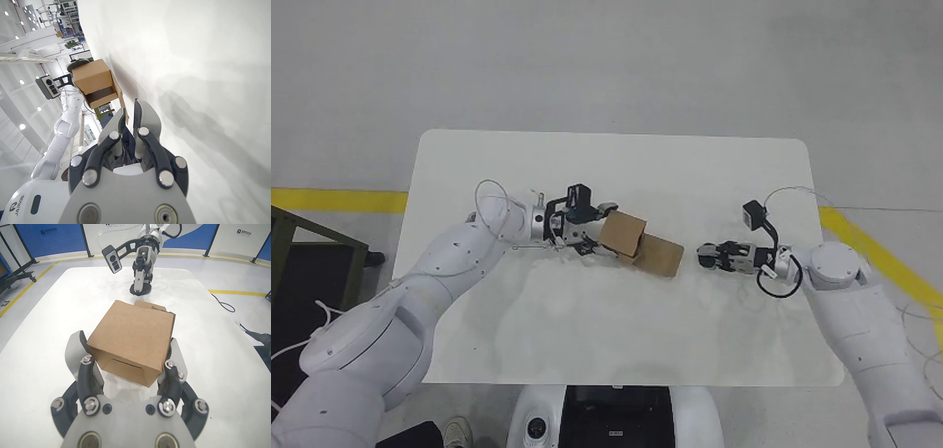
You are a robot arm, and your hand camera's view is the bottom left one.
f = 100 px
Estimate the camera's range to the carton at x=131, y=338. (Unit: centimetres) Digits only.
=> 10.3
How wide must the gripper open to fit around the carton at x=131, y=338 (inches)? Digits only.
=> 3.1
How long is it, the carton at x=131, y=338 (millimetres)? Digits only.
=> 110
